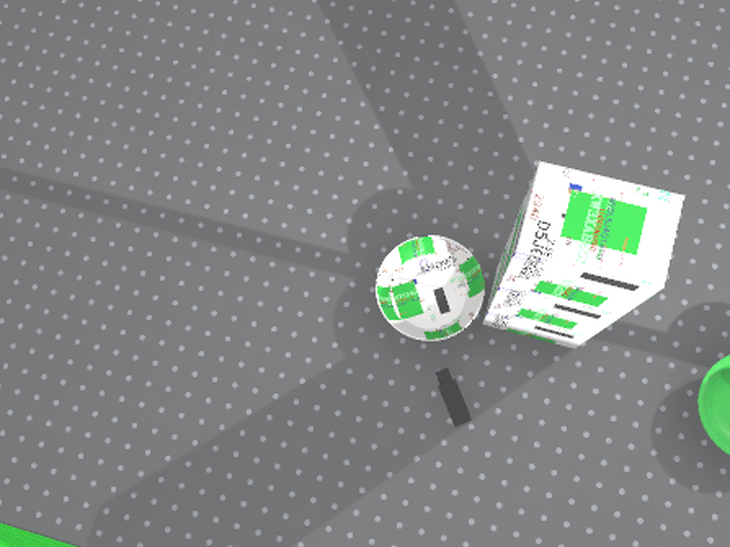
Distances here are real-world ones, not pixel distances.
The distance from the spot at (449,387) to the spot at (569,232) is 10 in.
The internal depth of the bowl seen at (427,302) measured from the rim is 1 in.
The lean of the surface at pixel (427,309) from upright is 90 deg.
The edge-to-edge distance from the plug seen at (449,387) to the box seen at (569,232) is 2 in.
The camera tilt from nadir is 15 deg.
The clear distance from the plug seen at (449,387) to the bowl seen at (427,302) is 1 in.
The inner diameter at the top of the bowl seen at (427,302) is 4 in.
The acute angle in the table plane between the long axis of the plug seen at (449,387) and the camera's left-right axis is 69 deg.
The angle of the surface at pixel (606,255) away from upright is 90 deg.
